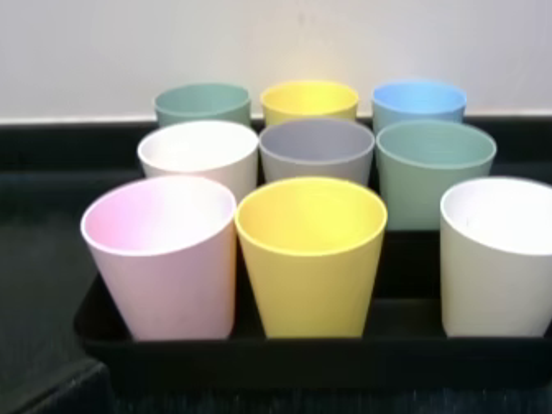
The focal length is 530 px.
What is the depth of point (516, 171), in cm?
49.4
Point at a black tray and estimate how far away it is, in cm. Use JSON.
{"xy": [404, 357], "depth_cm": 26.5}
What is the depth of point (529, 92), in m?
0.481
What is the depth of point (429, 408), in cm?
27.3
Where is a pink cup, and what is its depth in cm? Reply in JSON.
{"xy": [156, 222], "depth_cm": 28.8}
